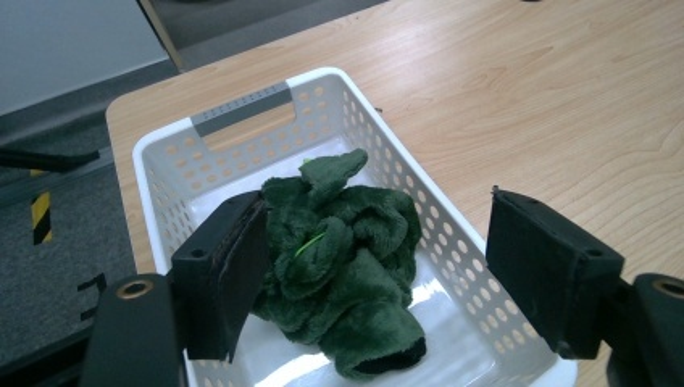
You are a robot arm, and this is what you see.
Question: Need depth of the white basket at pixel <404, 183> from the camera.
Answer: 25 cm

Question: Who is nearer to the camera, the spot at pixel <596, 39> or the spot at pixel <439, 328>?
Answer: the spot at pixel <439, 328>

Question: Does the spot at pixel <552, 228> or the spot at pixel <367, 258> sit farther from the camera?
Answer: the spot at pixel <367, 258>

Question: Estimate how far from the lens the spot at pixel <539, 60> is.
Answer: 39 cm

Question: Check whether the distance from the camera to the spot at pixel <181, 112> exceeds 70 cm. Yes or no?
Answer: no

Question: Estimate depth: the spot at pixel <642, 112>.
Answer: 34 cm

